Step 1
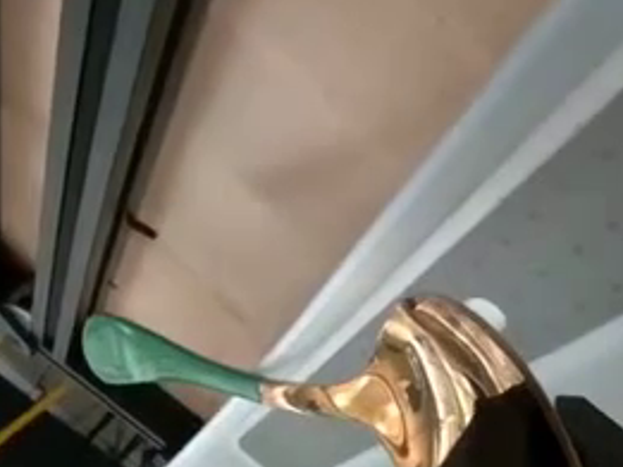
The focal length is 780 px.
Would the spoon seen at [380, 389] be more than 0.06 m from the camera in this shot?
yes
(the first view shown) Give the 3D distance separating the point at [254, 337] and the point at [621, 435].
0.18 m
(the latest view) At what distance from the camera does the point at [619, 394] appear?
0.16 m
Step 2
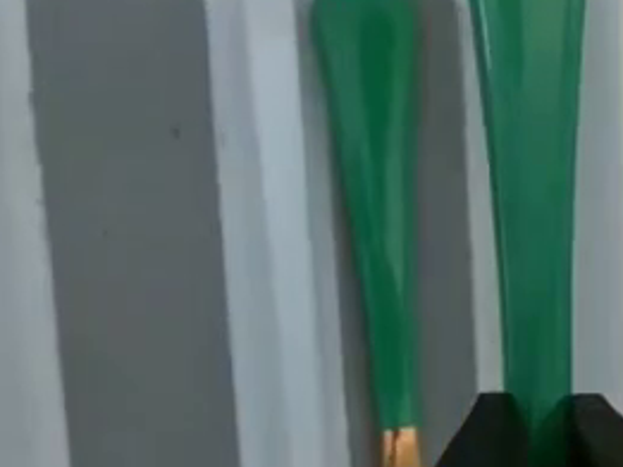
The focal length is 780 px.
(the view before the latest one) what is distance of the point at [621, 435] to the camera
0.08 m
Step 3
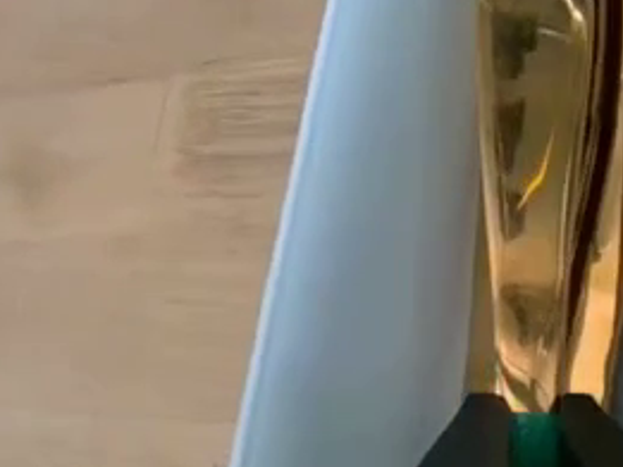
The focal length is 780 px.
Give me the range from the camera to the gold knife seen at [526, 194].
0.13 m
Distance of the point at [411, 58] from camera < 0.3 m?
yes
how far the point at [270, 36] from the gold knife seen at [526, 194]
0.11 m
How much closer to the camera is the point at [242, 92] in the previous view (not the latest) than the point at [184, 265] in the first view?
0.07 m
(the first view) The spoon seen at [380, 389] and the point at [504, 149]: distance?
0.05 m
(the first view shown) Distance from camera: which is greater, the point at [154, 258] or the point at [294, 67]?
the point at [154, 258]
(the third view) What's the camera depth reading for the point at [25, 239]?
0.25 m
